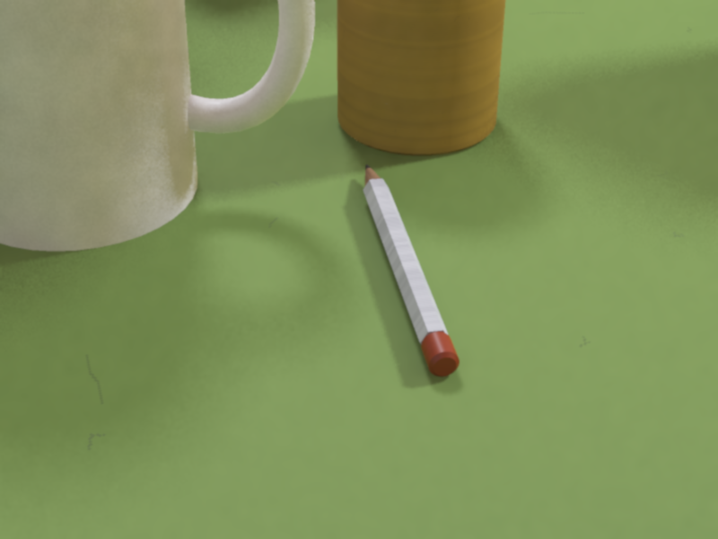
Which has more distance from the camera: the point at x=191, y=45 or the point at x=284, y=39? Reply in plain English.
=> The point at x=191, y=45 is deeper.
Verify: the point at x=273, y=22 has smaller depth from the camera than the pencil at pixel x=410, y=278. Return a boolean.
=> false
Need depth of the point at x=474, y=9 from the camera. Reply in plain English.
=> It's roughly 37.1 cm from the lens.
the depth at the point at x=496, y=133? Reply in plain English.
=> Roughly 40.8 cm from the viewpoint.
